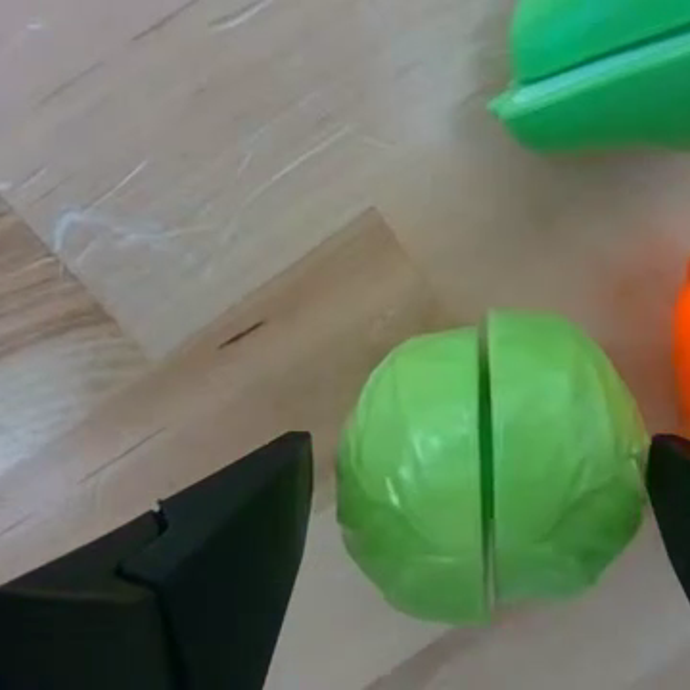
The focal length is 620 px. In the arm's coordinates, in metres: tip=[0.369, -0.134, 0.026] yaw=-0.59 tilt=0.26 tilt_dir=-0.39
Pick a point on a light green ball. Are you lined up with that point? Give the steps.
Light green ball: at (491, 470)
Where the gripper would land: (484, 459)
Offset right in the image ~ -0.006 m
Offset up in the image ~ 0.009 m
Image right, in the arm's axes = (cos(yaw), sin(yaw)) = (cos(-0.59), sin(-0.59)) = (0.831, -0.556)
Image up, in the arm's axes = (-sin(yaw), cos(yaw)) = (0.556, 0.831)
Move = offset right * image right + offset up * image up = -0.006 * (0.831, -0.556) + 0.009 * (0.556, 0.831) = (0.000, 0.011) m
New position = tip + move = (0.369, -0.134) + (0.000, 0.011) = (0.369, -0.123) m
Length of the move = sqrt(0.000**2 + 0.011**2) = 0.011 m
Lined up (within 0.02 m)? 0.011 < 0.02, so yes
